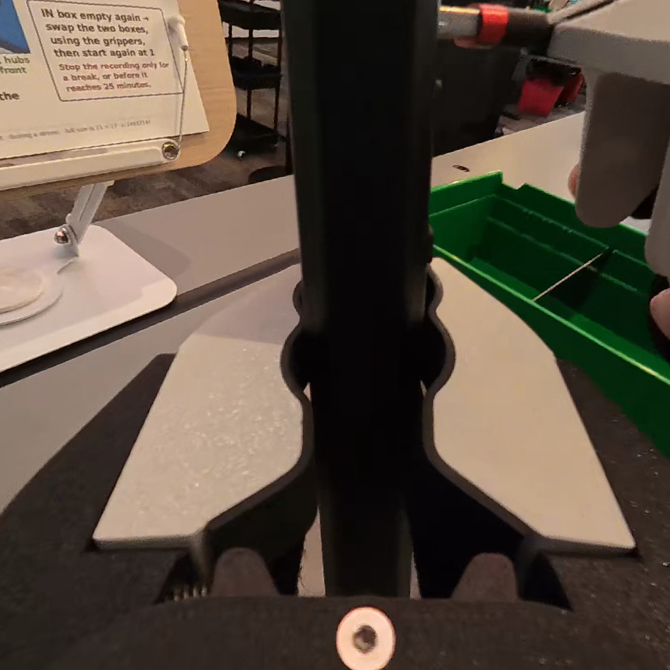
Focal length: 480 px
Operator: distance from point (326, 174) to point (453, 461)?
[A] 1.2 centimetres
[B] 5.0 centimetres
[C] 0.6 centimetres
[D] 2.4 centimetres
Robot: [B] 5.0 centimetres
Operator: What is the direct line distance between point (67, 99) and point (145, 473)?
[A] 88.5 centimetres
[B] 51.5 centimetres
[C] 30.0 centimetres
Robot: [C] 30.0 centimetres
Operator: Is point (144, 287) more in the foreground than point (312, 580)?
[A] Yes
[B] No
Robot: [B] No
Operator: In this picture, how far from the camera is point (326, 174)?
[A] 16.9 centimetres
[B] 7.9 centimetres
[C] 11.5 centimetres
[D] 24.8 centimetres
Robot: [B] 7.9 centimetres
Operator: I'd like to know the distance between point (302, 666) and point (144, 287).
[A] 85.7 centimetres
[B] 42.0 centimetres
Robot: [B] 42.0 centimetres
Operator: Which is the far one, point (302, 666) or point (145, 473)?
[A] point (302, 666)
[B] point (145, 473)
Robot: [B] point (145, 473)
